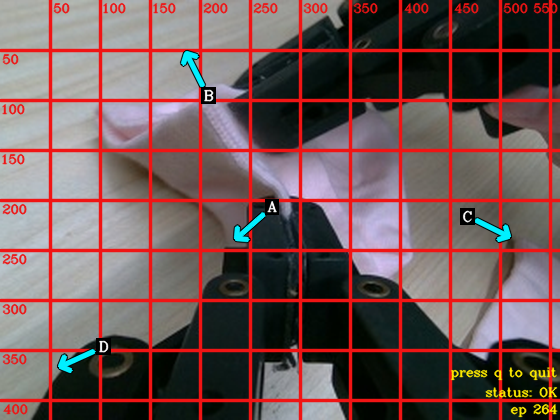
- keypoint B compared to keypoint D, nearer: keypoint D
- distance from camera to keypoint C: 18.5 cm
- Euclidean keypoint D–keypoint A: 5.8 cm
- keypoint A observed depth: 11.6 cm
